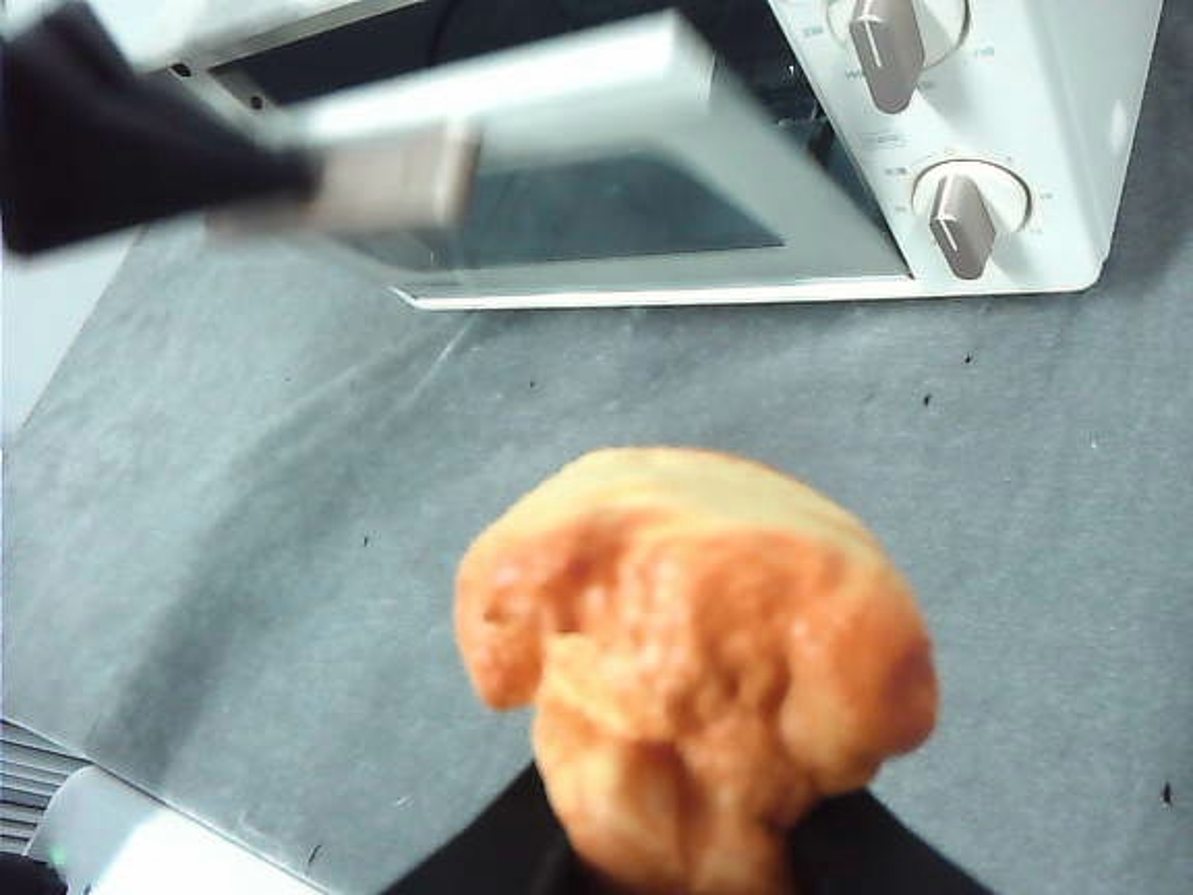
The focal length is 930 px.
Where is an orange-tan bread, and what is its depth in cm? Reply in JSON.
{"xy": [694, 666], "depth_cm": 7.7}
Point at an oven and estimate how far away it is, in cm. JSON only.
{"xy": [1034, 127], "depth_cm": 26.6}
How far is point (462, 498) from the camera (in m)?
0.481
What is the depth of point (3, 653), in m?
0.643
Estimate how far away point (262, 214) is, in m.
0.273
